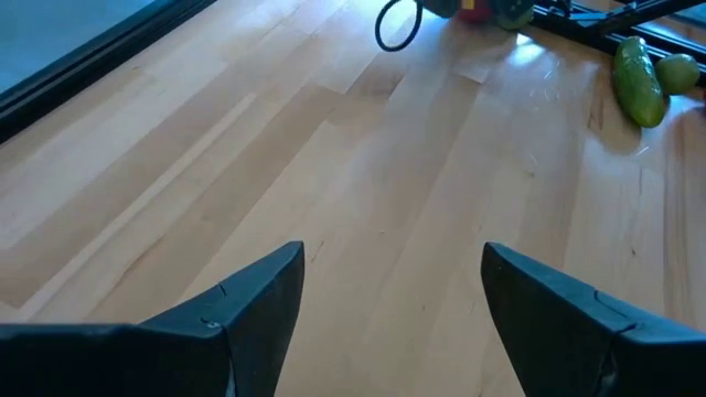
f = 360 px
Operator: Please tell me the depth of the surface at x=277, y=108 as seen from the camera. Report lengths in cm. Just the number.
Robot: 40.5
Operator: Please estimate how far the surface at x=306, y=203 lies from the surface at x=277, y=108. Report lengths in cm. Just the number.
Robot: 13.1
Operator: Which sits further from the lens, the surface at x=66, y=223 or the surface at x=609, y=188?
Robot: surface at x=609, y=188
Operator: Please determine how far apart the surface at x=164, y=267 and the surface at x=66, y=223 are. Report lengths in cm. Just the number.
Robot: 9.8
Operator: What distance is the surface at x=306, y=203 from the camera at in cm? Just the number.
Robot: 34.4
Operator: Tell me: the surface at x=23, y=310 or the surface at x=490, y=272, which is nearer the camera?
Robot: surface at x=490, y=272
Operator: Please give distance of the surface at x=23, y=310 from the surface at x=609, y=188. Report lengths in cm. Just the number.
Robot: 56.1
